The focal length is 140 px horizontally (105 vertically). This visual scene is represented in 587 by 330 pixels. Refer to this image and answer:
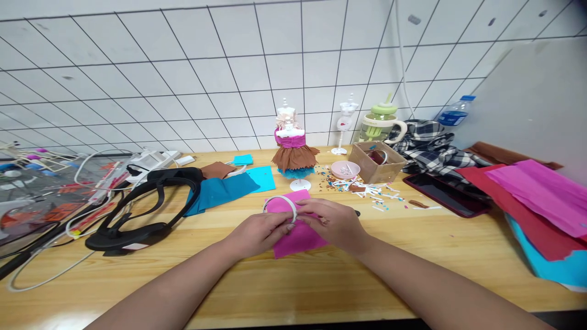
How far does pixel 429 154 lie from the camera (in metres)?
0.39

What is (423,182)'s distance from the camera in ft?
1.46

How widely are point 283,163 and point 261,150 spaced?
358mm

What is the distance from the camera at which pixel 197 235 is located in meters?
0.33

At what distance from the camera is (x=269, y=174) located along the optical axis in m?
0.49

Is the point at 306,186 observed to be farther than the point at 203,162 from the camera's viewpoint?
No

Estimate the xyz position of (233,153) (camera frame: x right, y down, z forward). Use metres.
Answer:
(-0.276, -0.075, 0.609)

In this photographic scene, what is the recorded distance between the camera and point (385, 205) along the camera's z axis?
14.34 inches

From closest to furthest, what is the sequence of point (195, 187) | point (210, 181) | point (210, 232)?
1. point (210, 232)
2. point (195, 187)
3. point (210, 181)

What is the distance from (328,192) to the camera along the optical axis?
0.41 metres

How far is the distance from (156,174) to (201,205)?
0.21m

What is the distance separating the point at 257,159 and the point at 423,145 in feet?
1.86

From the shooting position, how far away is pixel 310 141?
1405 mm

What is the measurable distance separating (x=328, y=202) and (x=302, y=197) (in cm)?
15.9

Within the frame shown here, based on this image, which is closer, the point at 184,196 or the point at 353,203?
the point at 353,203

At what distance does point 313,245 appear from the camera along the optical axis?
0.958 feet

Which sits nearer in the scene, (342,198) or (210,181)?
(342,198)

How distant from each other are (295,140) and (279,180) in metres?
0.23

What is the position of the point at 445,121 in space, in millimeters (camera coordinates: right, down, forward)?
(507, -207, 495)

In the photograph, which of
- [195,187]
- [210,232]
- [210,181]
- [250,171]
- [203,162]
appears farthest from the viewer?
[203,162]

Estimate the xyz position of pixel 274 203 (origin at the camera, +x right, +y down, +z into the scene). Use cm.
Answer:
(-6.4, 12.7, 38.1)

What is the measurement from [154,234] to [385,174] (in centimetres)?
57.5

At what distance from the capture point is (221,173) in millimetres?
494
